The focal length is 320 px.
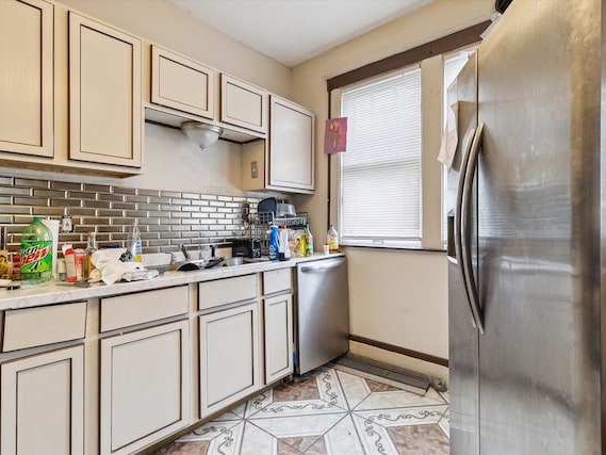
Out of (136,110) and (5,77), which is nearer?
(5,77)

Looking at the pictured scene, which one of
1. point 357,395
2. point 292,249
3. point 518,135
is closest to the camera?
point 518,135

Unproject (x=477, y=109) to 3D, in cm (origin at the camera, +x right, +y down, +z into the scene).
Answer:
(53, -36, 98)

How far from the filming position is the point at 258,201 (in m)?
2.80

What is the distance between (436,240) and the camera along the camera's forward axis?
7.48ft

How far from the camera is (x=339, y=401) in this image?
207 cm

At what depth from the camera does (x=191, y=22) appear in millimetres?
2362

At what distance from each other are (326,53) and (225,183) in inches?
59.1

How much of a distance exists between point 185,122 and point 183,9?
882mm

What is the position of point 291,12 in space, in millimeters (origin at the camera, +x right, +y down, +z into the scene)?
(-85, -1563, 2332)

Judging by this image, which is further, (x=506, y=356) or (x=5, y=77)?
(x=5, y=77)

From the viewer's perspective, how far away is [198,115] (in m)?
2.04

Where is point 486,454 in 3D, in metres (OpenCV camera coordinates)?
(0.52, 0.64, 0.91)

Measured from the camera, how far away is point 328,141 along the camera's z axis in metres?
2.85

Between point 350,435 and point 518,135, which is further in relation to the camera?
point 350,435

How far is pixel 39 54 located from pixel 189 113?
0.73 m

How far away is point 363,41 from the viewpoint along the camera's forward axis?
8.64ft

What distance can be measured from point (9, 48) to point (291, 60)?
217cm

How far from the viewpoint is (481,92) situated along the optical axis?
3.10 feet

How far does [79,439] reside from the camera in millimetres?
1318

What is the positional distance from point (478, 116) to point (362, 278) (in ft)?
6.17

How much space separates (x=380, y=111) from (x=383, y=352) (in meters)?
1.93

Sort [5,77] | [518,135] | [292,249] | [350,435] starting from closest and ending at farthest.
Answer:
[518,135] → [5,77] → [350,435] → [292,249]
